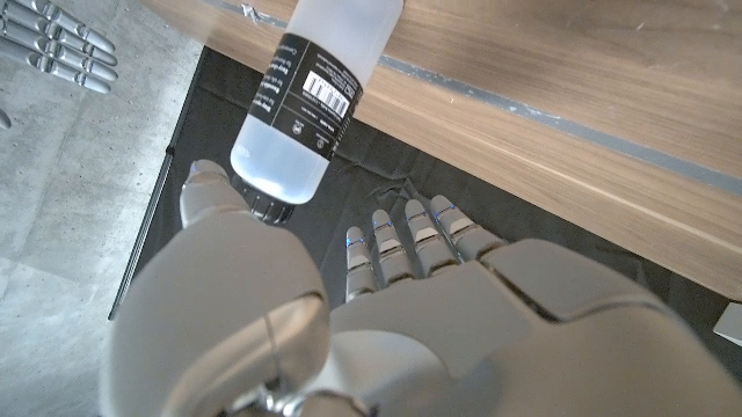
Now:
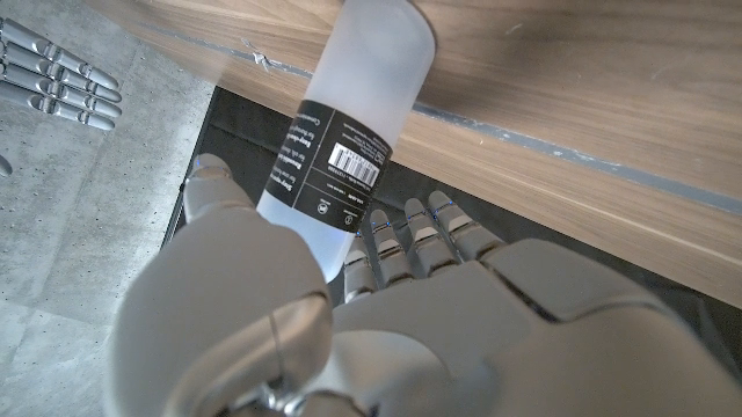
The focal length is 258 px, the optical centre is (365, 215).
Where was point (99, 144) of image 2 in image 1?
[81, 97]
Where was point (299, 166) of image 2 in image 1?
[278, 90]
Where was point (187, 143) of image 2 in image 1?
[174, 104]
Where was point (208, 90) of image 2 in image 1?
[196, 51]
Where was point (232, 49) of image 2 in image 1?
[221, 1]
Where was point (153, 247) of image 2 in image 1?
[139, 209]
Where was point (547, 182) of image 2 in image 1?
[509, 142]
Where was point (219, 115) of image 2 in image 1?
[207, 77]
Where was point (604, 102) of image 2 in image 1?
[539, 51]
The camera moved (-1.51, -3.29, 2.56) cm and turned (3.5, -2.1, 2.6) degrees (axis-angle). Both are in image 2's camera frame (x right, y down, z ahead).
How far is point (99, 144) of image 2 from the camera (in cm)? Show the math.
Match in image 1: (81, 97)
Lens distortion: small, but non-square pixels can throw off triangulation
Depth ≈ 72.0 cm
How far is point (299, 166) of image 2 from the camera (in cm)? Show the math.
Match in image 1: (278, 90)
Lens distortion: small, but non-square pixels can throw off triangulation
Depth ≈ 13.2 cm
